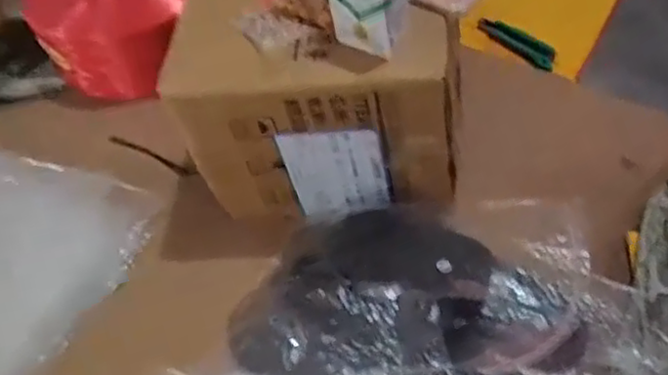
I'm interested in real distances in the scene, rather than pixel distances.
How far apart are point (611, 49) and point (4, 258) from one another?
1.39 meters

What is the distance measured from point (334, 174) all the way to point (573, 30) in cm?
47.1

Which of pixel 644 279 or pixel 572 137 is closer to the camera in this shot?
pixel 644 279

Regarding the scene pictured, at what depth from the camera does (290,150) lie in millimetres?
734

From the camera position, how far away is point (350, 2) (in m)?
0.63

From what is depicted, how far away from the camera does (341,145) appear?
72.1 cm

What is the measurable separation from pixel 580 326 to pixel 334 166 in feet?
1.01

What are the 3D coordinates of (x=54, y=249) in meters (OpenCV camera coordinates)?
(-0.325, 0.074, 0.869)

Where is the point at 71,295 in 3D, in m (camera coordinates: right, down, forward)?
(-0.296, 0.124, 0.841)

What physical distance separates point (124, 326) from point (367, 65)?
14.90 inches

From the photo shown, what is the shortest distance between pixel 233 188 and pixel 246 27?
0.19m

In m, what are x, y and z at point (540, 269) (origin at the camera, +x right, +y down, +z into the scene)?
(0.211, 0.083, 0.680)

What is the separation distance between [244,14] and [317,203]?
23.1 centimetres

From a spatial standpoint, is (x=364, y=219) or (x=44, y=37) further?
(x=44, y=37)

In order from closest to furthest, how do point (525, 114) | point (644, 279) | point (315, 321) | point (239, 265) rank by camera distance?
point (315, 321), point (644, 279), point (239, 265), point (525, 114)

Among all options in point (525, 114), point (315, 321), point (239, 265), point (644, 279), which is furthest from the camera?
point (525, 114)

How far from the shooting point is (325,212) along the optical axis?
0.83m

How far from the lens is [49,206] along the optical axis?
891mm

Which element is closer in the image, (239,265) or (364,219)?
(364,219)

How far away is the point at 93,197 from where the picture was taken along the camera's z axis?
890mm

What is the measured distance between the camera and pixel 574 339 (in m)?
0.68

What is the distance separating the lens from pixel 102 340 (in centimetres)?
75.5

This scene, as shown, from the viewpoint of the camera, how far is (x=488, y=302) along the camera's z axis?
0.68 metres
